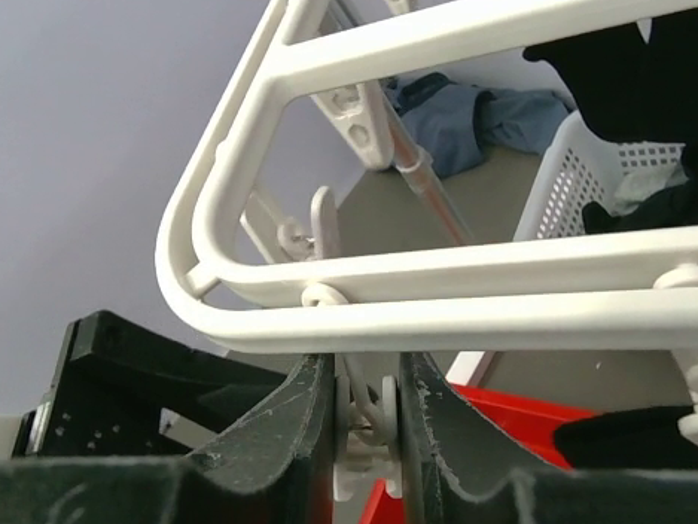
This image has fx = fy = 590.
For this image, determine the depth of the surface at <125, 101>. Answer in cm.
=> 80.3 centimeters
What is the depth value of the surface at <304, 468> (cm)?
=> 6.9 centimeters
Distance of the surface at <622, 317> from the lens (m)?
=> 0.092 meters
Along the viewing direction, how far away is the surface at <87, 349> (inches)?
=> 8.5 inches
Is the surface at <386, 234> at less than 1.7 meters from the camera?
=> yep
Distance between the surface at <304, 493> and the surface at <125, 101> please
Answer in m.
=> 0.832 meters
